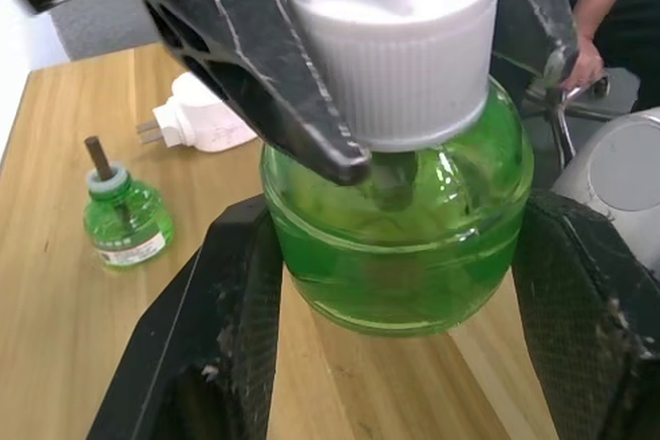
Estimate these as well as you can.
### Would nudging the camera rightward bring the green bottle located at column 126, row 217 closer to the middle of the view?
No.

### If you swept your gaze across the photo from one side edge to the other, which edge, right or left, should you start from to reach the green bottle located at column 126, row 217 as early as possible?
Left.

